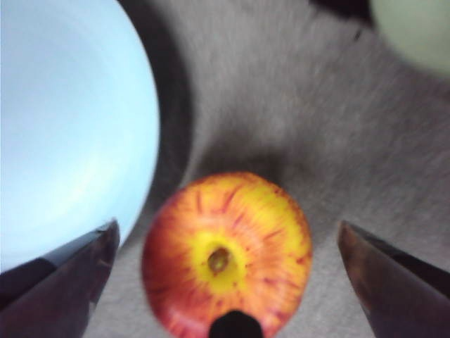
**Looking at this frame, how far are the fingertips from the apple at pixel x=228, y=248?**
1.9 cm.

